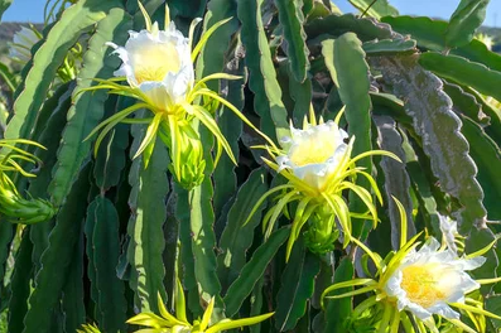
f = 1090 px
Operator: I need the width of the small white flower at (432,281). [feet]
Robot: 0.5 feet
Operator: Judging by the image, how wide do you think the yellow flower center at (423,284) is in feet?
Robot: 0.2 feet
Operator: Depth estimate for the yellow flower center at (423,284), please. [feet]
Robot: 5.7 feet
